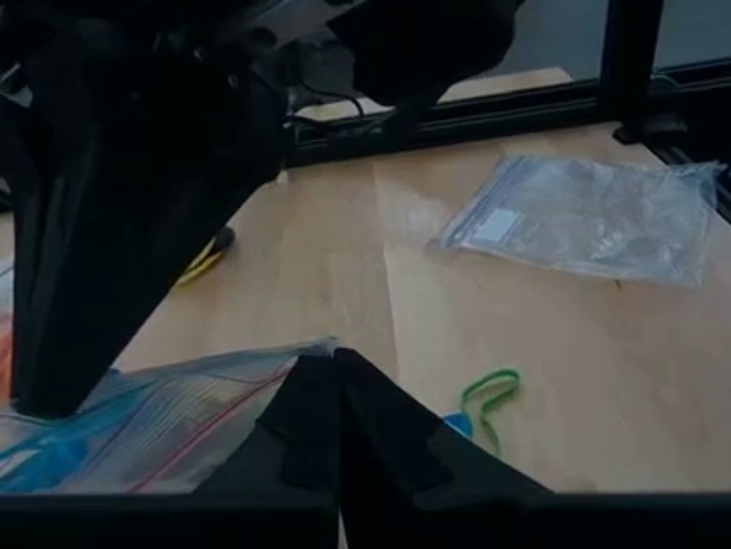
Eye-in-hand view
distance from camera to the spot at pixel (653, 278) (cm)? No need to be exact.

41cm

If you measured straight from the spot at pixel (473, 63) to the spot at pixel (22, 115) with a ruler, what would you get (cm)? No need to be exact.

11cm

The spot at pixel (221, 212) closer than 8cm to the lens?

No

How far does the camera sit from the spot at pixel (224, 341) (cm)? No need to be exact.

41cm

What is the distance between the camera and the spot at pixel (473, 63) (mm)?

122mm

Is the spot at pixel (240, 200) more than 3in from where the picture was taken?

Yes

